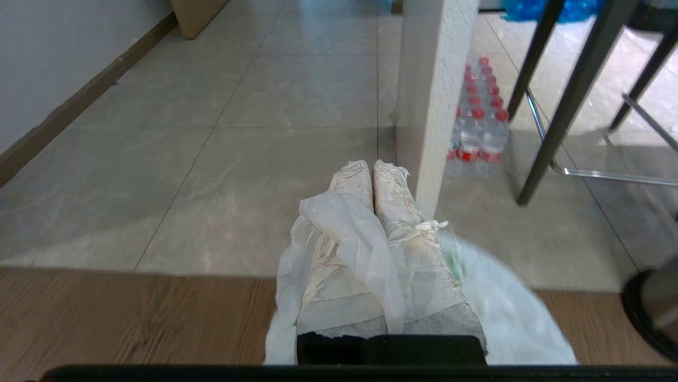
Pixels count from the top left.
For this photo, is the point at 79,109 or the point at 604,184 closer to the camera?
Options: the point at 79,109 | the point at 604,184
the point at 604,184
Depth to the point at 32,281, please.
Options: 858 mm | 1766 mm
858 mm
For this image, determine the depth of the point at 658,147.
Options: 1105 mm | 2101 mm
1105 mm
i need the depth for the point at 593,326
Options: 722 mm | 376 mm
722 mm
